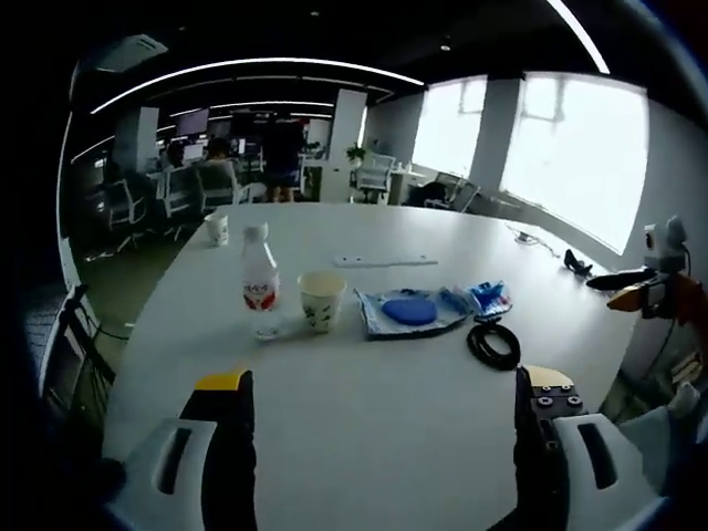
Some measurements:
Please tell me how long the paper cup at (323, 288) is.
95 mm
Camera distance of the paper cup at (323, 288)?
367 mm
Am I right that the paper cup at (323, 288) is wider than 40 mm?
yes
